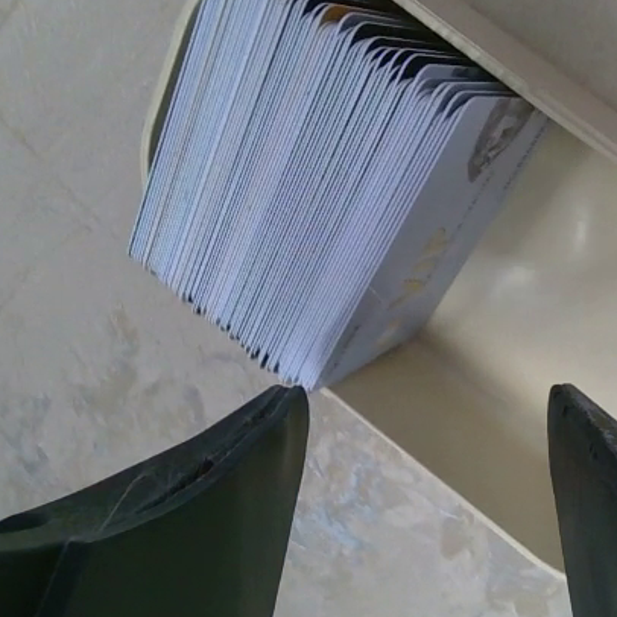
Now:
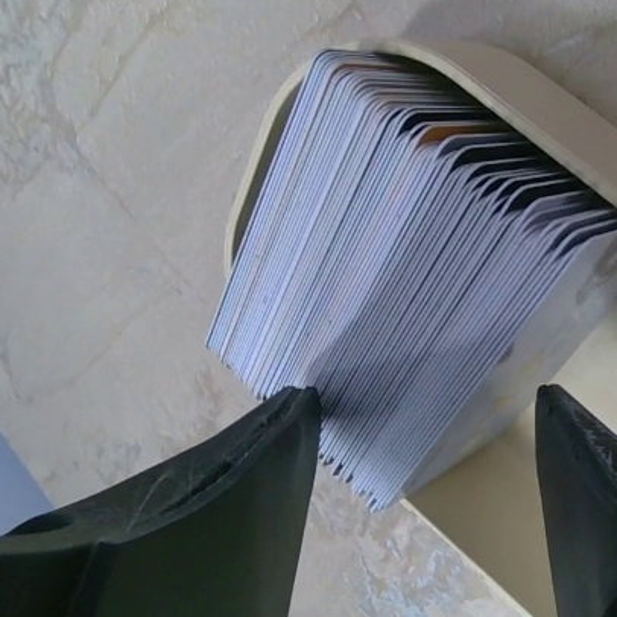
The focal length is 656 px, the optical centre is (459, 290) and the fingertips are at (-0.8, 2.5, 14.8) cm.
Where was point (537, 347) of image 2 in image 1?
[438, 223]
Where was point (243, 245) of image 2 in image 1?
[160, 148]
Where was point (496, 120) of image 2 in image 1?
[391, 8]
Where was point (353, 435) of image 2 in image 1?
[276, 321]
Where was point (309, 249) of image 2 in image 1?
[226, 138]
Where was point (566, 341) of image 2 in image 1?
[467, 224]
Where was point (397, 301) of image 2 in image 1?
[309, 178]
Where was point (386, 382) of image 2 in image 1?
[304, 262]
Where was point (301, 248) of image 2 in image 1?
[218, 137]
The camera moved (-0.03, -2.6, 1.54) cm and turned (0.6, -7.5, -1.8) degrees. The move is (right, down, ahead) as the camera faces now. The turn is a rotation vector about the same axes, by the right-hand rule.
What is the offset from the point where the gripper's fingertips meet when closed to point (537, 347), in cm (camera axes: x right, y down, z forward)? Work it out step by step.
Match in image 1: (438, 223)
Lens distortion: small
Without the rotation = (438, 223) rotated by (-0.6, 7.5, 1.8) degrees = (526, 230)
Disparity in y = 230 − 347 = -117 px
Pixels from centre = 230 − 290 = -60 px
Depth = (focal length × move down − pixels from centre × move ahead) / disparity = (656 × (-2.6) − (-60) × 1.54) / (-117) = (-1705.6 − (-92.4)) / (-117) = -1613.2 / (-117) = 13.8 cm
Right of the camera = (x − centre x) × depth / focal length = (537 − 459) × 13.8 / 656 = 1.6 cm
Down from the camera = (y − centre y) × depth / focal length = (347 − 290) × 13.8 / 656 = 1.2 cm
From the fingertips = (right, down, depth) − fingertips = (1.6, 1.2, 13.8) − (-0.8, 2.5, 14.8) = (2.4, -1.3, -1.0) cm
Between the fingers? maybe
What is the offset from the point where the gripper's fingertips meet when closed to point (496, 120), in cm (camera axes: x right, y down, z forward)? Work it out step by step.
Match in image 1: (391, 8)
Lens distortion: small
Without the rotation = (391, 8) rotated by (-0.6, 7.5, 1.8) degrees = (486, 17)
Disparity in y = 17 − 120 = -103 px
Pixels from centre = 17 − 290 = -273 px
Depth = (focal length × move down − pixels from centre × move ahead) / disparity = (656 × (-2.6) − (-273) × 1.54) / (-103) = (-1705.6 − (-420.42)) / (-103) = -1285.18 / (-103) = 12.5 cm
Right of the camera = (x − centre x) × depth / focal length = (496 − 459) × 12.5 / 656 = 0.7 cm
Down from the camera = (y − centre y) × depth / focal length = (120 − 290) × 12.5 / 656 = -3.2 cm
From the fingertips = (right, down, depth) − fingertips = (0.7, -3.2, 12.5) − (-0.8, 2.5, 14.8) = (1.5, -5.7, -2.3) cm
Between the fingers? no
